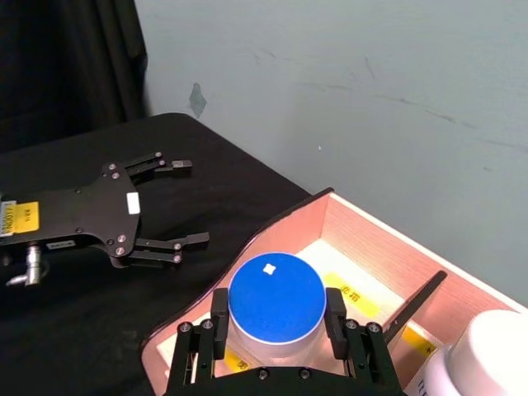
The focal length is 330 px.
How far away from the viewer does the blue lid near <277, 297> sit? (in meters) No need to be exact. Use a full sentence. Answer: Looking through the camera, the blue lid near <277, 297> is about 0.15 meters away.
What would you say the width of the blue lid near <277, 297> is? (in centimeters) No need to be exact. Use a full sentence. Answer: The physical width of the blue lid near <277, 297> comes out to 4 centimeters.
